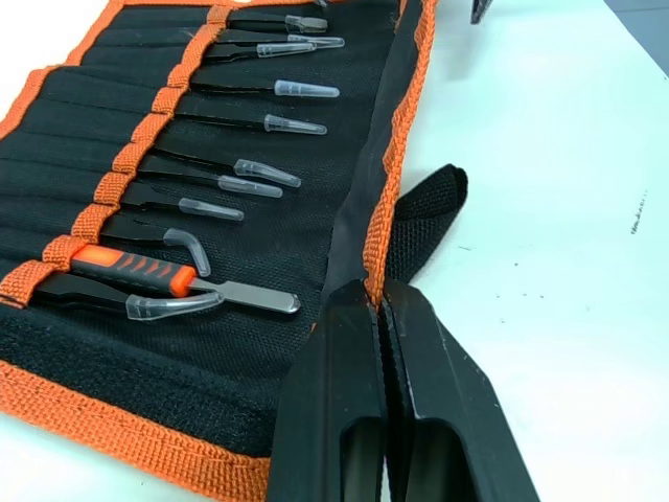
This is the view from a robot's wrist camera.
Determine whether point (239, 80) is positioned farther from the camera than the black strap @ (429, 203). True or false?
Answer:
True
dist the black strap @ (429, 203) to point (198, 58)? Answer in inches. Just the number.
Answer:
5
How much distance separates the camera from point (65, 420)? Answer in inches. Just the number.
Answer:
4
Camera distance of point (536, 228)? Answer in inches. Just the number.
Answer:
5
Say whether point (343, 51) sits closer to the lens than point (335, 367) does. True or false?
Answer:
False
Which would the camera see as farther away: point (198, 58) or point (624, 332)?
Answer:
point (198, 58)
